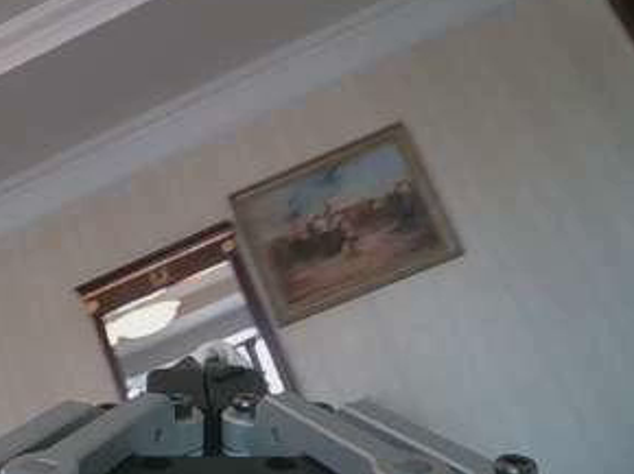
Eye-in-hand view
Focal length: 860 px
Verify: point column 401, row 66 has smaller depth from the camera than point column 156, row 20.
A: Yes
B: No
B
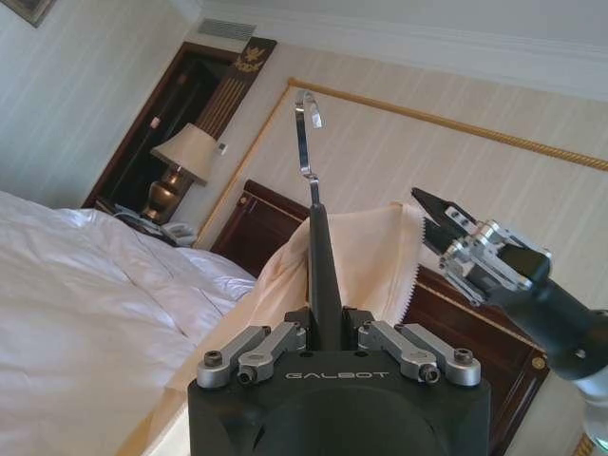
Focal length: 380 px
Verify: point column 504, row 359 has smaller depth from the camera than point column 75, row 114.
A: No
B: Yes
B
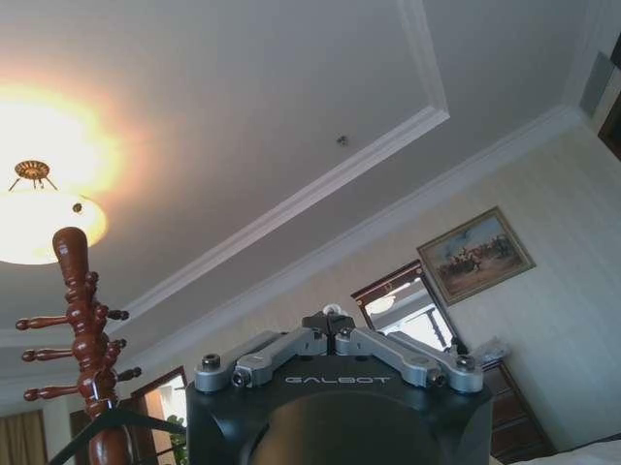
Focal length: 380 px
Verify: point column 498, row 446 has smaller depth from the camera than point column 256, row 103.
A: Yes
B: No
B
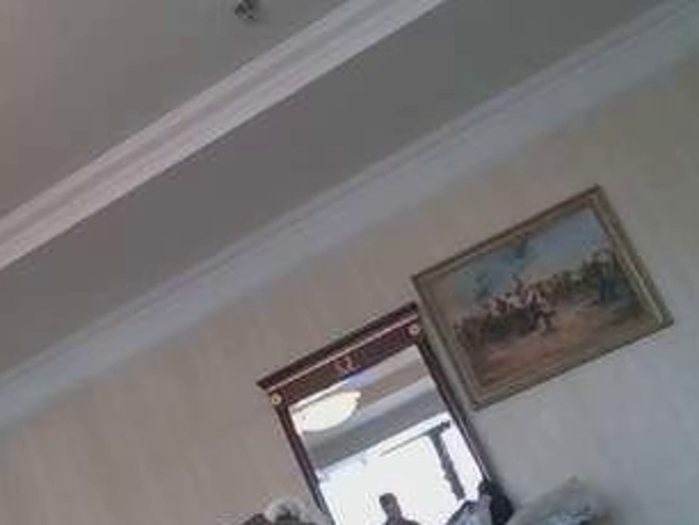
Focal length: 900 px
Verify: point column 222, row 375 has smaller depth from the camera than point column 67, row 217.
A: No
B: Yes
A
